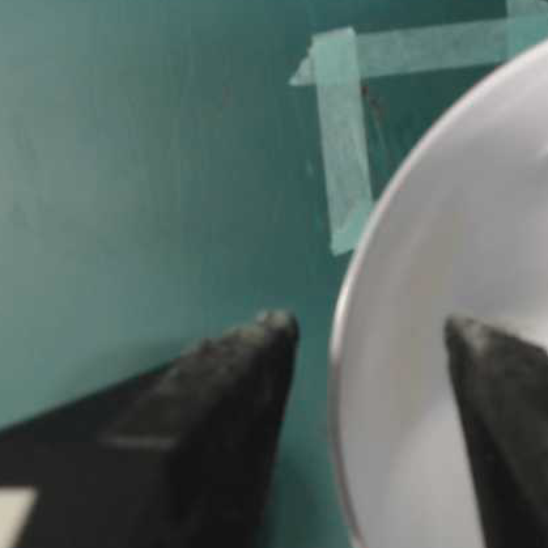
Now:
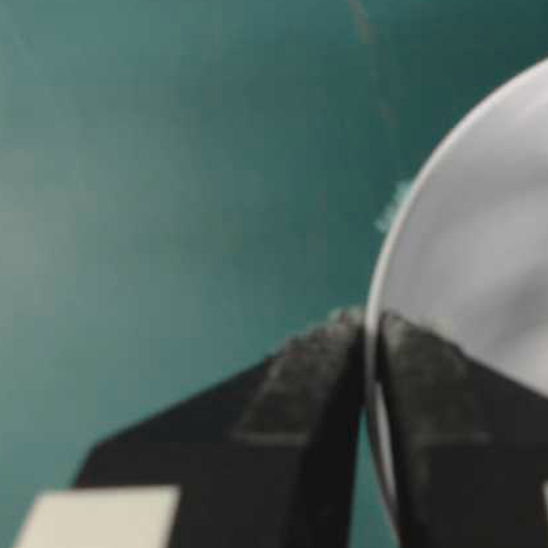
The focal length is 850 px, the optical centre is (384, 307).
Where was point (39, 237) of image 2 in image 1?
out of view
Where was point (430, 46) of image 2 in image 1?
out of view
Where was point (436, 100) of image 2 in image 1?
out of view
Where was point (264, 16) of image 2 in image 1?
out of view
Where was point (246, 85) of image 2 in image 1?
out of view
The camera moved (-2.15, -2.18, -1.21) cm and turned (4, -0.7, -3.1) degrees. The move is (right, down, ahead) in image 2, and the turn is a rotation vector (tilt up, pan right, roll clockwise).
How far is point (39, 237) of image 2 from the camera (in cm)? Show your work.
Match in image 1: out of view, so can't triangulate
Depth ~ 24.2 cm
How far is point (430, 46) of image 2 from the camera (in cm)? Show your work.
Match in image 1: out of view, so can't triangulate
Depth ~ 24.2 cm
